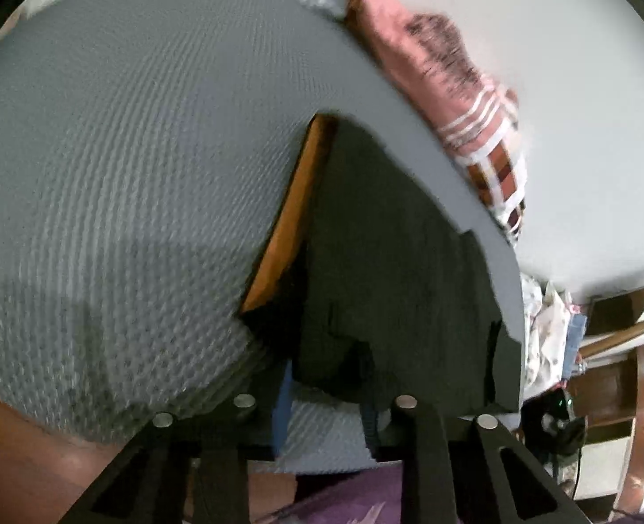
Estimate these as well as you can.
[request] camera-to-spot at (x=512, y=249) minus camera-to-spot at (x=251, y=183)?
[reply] 60.1 cm
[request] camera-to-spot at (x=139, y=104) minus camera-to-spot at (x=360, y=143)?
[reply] -9.3 cm
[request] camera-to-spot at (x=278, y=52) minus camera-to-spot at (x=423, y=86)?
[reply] -15.2 cm
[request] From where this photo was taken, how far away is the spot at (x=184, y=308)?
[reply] 10.3 cm
